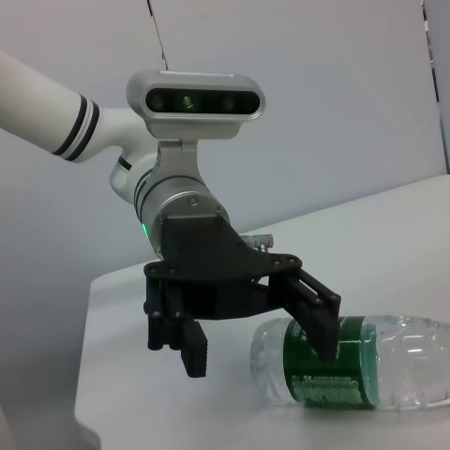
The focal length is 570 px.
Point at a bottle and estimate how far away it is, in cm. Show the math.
Position in the image: (402, 363)
Endpoints: (383, 316), (383, 408)
Size in the image = 408 - 316 = 92 px
Physical size ≈ 5.9 cm
Depth = focal length × physical size / size in the image = 570 × 5.9 / 92 = 36.6 cm
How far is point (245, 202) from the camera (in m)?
0.89
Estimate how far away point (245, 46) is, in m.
0.83
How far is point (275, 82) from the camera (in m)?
0.85
